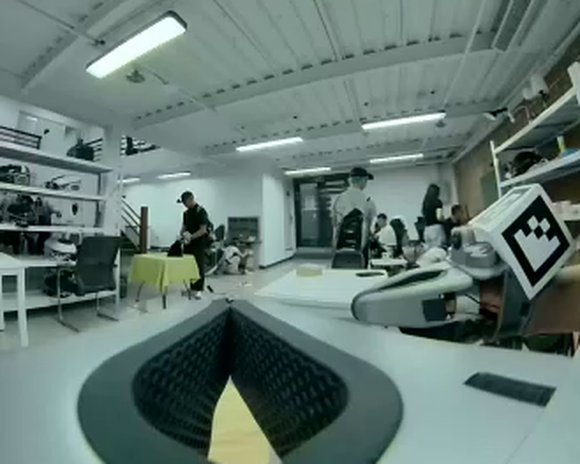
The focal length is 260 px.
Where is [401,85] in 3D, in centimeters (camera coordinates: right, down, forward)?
(170.0, -201.6, 347.6)

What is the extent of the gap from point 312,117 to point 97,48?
358.4 centimetres

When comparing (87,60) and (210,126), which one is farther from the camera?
(210,126)

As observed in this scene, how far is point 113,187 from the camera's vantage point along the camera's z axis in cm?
341.3

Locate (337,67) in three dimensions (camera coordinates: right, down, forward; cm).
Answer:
(63.6, -187.3, 278.3)

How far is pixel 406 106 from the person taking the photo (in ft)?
13.949

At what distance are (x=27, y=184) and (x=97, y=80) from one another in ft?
5.251

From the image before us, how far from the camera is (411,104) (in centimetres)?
419.8

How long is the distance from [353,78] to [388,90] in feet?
2.438

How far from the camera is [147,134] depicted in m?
4.166

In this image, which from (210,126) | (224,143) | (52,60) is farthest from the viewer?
(224,143)

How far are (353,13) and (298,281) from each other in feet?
7.671

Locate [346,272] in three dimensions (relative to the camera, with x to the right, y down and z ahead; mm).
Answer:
(378, 274, 1849)

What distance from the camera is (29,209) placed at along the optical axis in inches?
83.54

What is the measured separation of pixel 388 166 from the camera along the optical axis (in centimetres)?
648.7

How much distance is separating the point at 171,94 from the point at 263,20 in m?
1.884

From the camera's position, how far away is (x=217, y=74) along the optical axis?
2822 mm

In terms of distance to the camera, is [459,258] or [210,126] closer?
[459,258]

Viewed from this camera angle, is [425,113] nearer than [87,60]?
No

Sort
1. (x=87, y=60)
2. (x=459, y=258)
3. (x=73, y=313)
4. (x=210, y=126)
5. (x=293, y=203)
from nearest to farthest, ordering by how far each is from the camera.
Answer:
(x=459, y=258) → (x=87, y=60) → (x=73, y=313) → (x=210, y=126) → (x=293, y=203)

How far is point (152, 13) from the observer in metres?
1.583

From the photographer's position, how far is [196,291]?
14.046 ft

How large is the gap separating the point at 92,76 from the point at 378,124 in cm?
421.3
